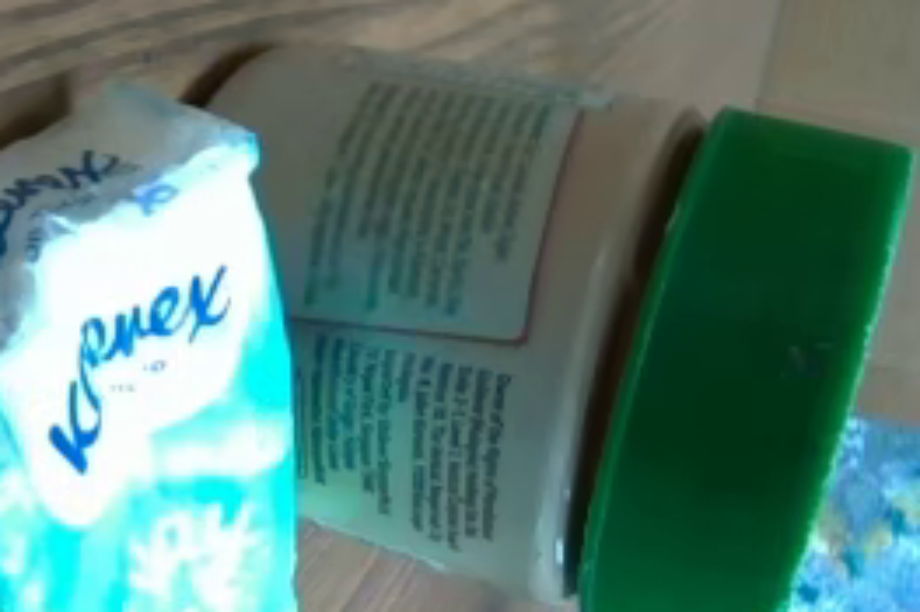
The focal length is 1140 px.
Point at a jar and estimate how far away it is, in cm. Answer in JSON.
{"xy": [578, 267], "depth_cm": 12.1}
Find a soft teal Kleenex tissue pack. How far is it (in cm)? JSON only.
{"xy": [19, 382], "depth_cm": 9.0}
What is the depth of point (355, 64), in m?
0.148
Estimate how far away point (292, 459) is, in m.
0.131
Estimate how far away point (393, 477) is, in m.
0.134
